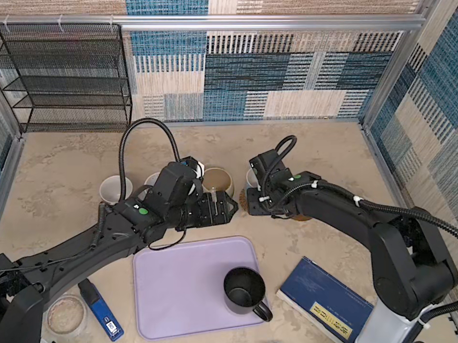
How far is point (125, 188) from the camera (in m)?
0.693
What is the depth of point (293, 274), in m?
0.889
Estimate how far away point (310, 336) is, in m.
0.812
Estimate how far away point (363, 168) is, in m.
1.114
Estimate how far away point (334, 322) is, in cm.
81.3
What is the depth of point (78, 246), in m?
0.515
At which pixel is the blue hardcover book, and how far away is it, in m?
(315, 294), 0.859 m
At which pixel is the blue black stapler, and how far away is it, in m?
(111, 320), 0.799 m
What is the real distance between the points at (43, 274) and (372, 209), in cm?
47.8
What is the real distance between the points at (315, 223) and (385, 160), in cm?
38.8
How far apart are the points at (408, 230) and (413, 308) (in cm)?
11.1
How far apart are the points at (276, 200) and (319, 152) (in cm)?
51.5
